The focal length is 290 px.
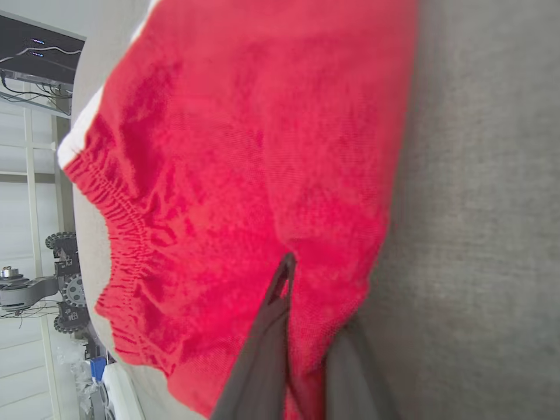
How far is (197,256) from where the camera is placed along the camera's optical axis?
0.113 m

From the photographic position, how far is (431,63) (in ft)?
0.218

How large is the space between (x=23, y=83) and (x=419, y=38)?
191.4 cm

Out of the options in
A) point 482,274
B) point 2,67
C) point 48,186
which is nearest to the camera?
point 482,274

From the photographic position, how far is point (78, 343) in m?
1.980

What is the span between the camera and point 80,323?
175.6 cm

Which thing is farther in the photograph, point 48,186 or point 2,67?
point 48,186

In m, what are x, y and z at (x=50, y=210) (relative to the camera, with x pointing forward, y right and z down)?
(2.080, -1.600, 0.009)

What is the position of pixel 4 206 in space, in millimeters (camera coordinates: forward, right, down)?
(1952, -1805, -24)

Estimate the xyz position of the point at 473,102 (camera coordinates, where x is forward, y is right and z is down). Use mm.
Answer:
(60, 42, -23)

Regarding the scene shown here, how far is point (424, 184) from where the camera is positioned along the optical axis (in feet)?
0.221

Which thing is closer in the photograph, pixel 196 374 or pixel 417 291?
pixel 417 291

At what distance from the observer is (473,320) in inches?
2.34

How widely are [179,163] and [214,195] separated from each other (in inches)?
0.84

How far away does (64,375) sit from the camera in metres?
1.966

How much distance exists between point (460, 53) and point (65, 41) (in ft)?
5.602

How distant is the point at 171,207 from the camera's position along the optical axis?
0.119 m

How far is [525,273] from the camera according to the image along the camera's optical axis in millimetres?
53

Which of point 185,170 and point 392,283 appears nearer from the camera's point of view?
point 392,283

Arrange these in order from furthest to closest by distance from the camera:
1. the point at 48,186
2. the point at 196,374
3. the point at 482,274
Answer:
the point at 48,186, the point at 196,374, the point at 482,274

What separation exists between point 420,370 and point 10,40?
176.6 centimetres

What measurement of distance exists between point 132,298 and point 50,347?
2.534 metres

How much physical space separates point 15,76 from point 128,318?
178.6 centimetres
